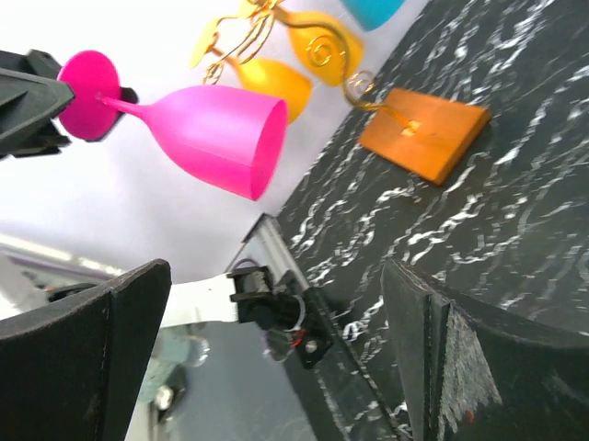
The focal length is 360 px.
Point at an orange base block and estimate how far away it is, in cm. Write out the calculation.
Position in the image: (451, 124)
Edge pixels: (404, 168), (440, 98)
Size in pixels = √((440 - 404)² + (168 - 98)²) = 79 px
Real size ≈ 12.3 cm
Distance from the camera = focal length × real size / size in pixels = 360 × 12.3 / 79 = 56.1 cm
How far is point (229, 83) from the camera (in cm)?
69.7
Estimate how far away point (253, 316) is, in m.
0.568
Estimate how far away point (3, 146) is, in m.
0.269
